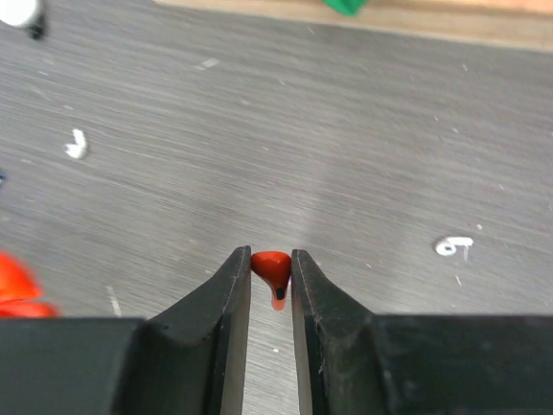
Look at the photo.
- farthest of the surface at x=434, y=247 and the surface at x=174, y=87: the surface at x=174, y=87
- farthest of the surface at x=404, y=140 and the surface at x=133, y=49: the surface at x=133, y=49
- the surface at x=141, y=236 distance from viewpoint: 37 centimetres
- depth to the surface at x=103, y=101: 40 centimetres
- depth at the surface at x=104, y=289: 37 centimetres
